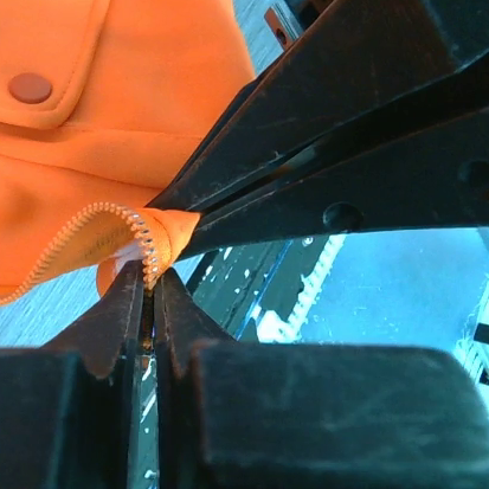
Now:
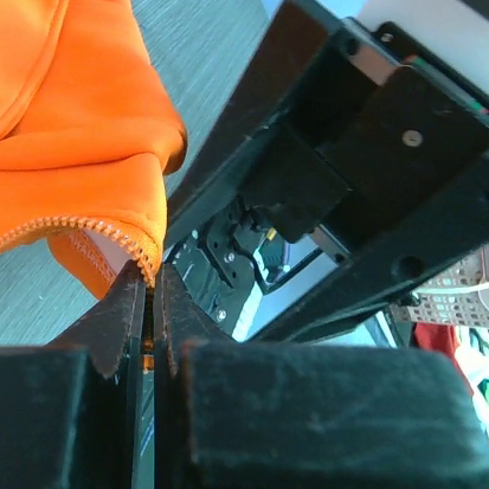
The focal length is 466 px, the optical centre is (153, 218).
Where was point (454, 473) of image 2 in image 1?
on the gripper
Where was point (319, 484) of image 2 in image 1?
on the gripper
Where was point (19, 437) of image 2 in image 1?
on the gripper
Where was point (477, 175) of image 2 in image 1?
moved
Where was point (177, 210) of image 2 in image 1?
moved
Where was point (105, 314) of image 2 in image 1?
on the gripper
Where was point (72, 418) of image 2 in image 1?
on the gripper
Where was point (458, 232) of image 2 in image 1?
moved
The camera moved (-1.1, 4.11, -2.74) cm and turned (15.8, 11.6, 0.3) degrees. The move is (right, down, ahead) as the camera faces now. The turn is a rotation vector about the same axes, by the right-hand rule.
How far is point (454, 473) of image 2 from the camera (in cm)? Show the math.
Match in image 1: it moves with the camera, so can't triangulate
Depth ~ 2.9 cm
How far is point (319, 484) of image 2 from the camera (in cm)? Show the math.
Match in image 1: it moves with the camera, so can't triangulate
Depth ~ 2.9 cm
